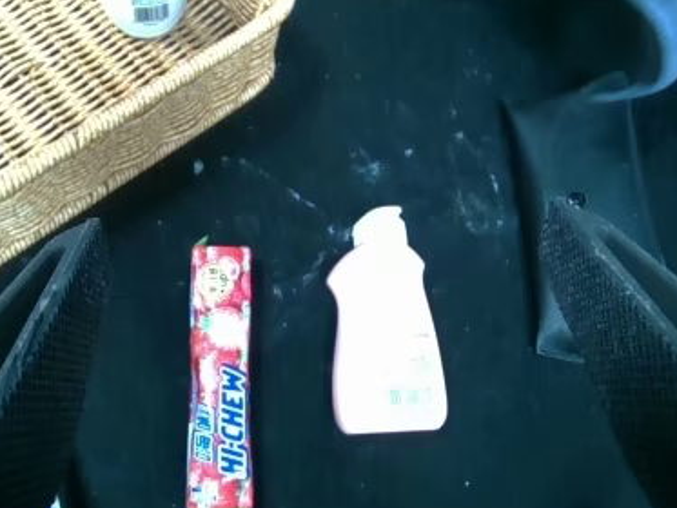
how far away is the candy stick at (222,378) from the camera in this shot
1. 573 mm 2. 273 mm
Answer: 2
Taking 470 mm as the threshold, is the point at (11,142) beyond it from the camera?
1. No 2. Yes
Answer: 1
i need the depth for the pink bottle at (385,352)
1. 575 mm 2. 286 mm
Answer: 2
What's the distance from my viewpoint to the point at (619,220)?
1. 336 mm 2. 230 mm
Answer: 1
